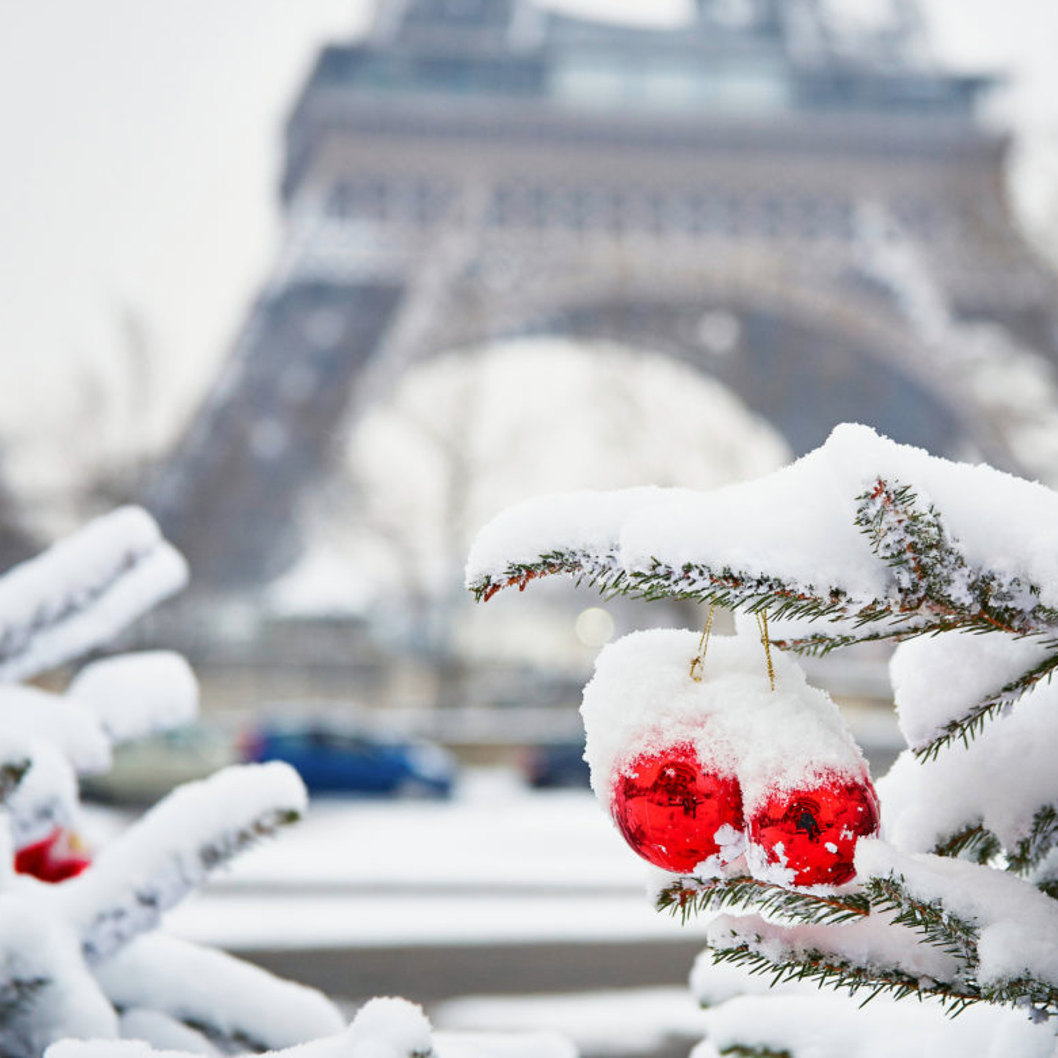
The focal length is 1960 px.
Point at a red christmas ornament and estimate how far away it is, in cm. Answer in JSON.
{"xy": [674, 807], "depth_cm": 87.6}
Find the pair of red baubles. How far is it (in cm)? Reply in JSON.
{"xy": [714, 805], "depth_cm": 87.7}
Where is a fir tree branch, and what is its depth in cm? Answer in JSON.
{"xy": [855, 973], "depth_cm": 90.4}
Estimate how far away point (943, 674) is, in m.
0.92
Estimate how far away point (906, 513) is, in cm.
81.8
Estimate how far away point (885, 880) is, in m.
0.88
